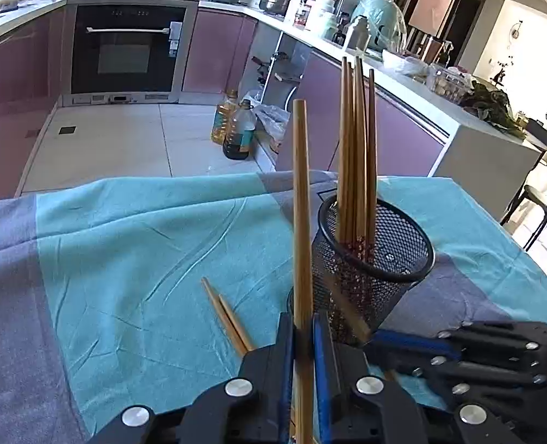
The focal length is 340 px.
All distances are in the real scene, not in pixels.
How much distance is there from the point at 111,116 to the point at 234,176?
2.040m

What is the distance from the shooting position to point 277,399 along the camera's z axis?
75 millimetres

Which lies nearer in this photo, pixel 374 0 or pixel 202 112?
pixel 374 0

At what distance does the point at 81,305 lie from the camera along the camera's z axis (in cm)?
21.6

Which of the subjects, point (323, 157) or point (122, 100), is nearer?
point (323, 157)

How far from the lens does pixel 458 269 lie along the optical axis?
365 mm

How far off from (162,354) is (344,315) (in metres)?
0.129

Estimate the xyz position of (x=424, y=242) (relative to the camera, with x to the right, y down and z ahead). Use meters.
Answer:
(0.110, 0.014, 0.228)

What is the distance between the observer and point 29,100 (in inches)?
54.84

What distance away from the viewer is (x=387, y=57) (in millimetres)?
1077

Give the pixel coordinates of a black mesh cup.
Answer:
(373, 266)

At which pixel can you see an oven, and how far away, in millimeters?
(129, 48), 1904 millimeters

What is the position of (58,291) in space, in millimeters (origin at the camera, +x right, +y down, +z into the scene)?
(-166, 51, 217)

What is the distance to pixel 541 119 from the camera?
3.426 m

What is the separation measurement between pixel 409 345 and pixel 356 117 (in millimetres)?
161

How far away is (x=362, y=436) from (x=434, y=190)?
0.535 m

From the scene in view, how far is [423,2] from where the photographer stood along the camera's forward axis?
9.318 ft

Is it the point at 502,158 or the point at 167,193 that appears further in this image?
the point at 502,158

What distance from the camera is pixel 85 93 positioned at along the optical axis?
198.0cm
